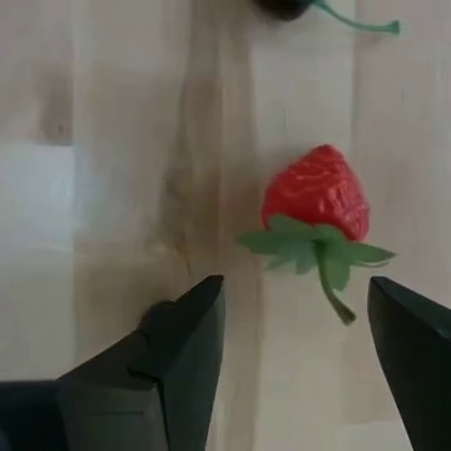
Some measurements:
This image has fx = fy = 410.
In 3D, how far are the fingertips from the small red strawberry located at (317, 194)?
2.8 cm
